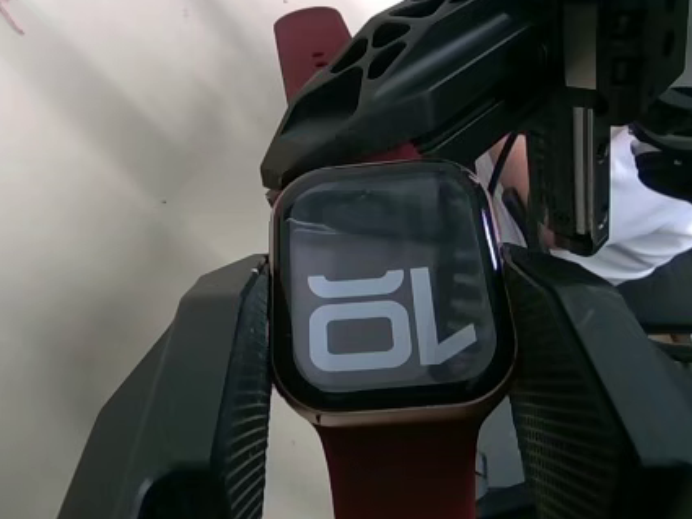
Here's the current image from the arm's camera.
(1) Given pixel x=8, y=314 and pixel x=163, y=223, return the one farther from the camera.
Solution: pixel x=163, y=223
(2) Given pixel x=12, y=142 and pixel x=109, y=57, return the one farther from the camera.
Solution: pixel x=109, y=57
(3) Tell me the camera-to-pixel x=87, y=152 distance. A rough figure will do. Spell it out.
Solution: seventeen centimetres
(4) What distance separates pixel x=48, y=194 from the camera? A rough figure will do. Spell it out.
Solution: sixteen centimetres
